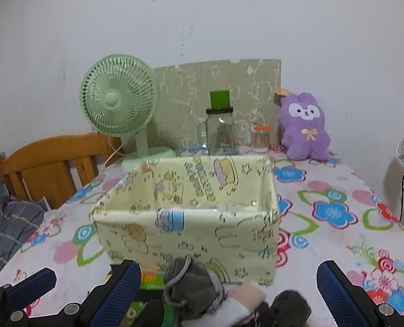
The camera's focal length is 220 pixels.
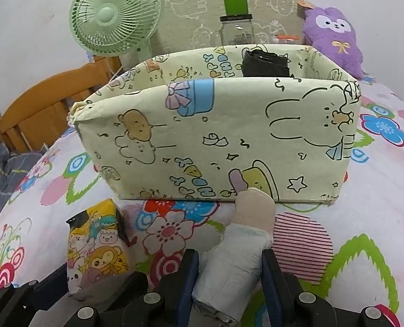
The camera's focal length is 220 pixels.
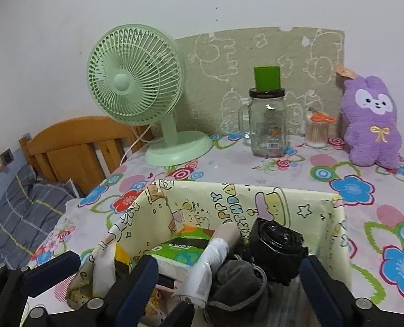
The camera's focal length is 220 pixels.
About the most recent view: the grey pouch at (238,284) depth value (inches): 5.8
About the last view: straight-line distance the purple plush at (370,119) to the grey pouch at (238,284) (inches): 16.2
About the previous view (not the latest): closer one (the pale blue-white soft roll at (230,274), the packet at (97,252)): pale blue-white soft roll
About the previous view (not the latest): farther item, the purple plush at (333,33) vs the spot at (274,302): purple plush at (333,33)
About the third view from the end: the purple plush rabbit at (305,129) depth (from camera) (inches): 21.2
